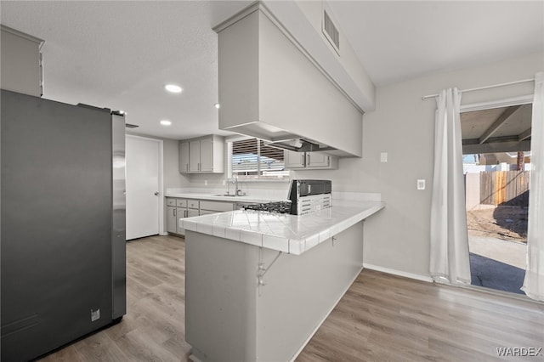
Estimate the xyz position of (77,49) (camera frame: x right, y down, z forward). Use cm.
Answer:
(-153, -104, 180)

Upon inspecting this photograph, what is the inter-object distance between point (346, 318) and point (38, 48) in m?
3.22

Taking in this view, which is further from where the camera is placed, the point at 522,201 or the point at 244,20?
the point at 522,201

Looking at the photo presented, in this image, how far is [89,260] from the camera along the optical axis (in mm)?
1762

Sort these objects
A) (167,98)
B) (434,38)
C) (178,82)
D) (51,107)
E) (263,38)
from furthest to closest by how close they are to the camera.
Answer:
1. (167,98)
2. (178,82)
3. (434,38)
4. (51,107)
5. (263,38)

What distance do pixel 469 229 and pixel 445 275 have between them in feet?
1.94

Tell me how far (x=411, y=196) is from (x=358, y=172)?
704 millimetres

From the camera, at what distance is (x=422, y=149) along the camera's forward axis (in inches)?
108

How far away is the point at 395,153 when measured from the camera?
9.53ft

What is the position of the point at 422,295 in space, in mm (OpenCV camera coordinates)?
(1563, 1191, 2377)

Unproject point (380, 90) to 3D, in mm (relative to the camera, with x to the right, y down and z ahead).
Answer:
(1428, -1193, 3008)

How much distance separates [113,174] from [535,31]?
3704 millimetres

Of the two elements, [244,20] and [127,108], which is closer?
[244,20]

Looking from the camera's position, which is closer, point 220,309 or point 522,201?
point 220,309

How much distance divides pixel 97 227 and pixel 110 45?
1421 mm

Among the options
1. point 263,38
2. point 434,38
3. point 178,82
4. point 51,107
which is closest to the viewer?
point 263,38

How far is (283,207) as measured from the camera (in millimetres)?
2049

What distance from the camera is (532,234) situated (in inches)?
85.1

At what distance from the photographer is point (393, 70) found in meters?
2.55

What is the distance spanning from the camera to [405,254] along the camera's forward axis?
2842 mm

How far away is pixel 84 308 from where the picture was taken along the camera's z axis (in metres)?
1.74

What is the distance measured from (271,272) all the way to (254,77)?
1131 mm

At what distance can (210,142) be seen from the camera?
5023 millimetres
